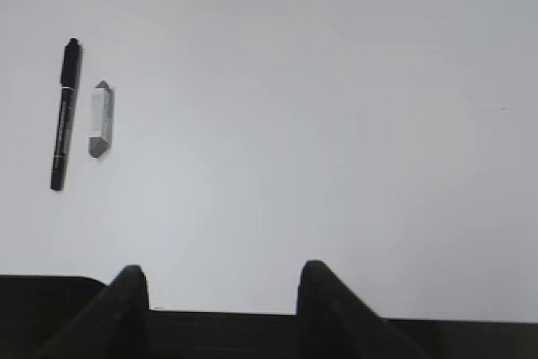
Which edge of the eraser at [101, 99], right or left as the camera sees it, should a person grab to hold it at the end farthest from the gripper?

Left

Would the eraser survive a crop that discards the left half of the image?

No

